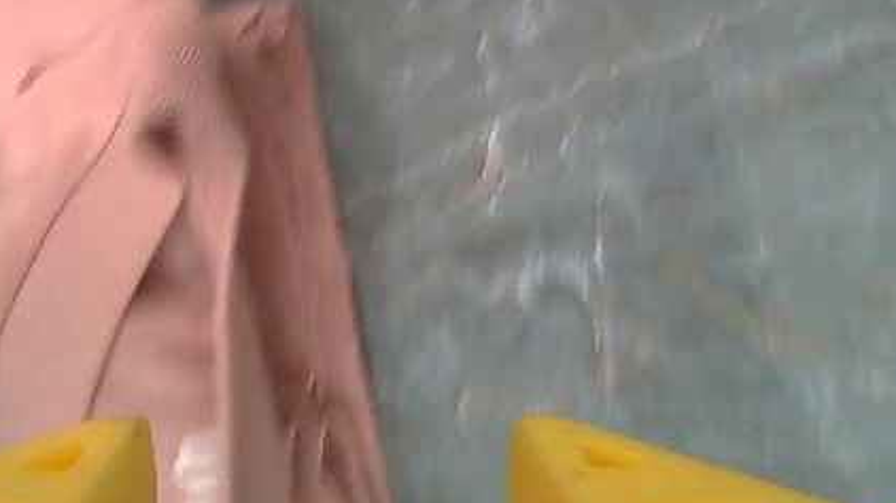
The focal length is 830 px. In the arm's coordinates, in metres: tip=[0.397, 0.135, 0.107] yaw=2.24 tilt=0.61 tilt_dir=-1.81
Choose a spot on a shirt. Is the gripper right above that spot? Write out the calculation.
Shirt: at (66, 255)
Going straight down, the gripper lands at: (495, 311)
Offset right in the image ≈ -0.085 m
Offset up in the image ≈ 0.011 m
Image right, in the arm's axes = (cos(yaw), sin(yaw)) = (cos(2.24), sin(2.24)) = (-0.620, 0.784)
Image up, in the arm's axes = (-sin(yaw), cos(yaw)) = (-0.784, -0.620)
Move = offset right * image right + offset up * image up = -0.085 * (-0.620, 0.784) + 0.011 * (-0.784, -0.620) = (0.044, -0.073) m
New position = tip + move = (0.397, 0.135) + (0.044, -0.073) = (0.441, 0.062) m
Length of the move = sqrt(0.044^2 + (-0.073)^2) = 0.085 m
Lined up (within 0.02 m)? 0.085 >= 0.02, so no
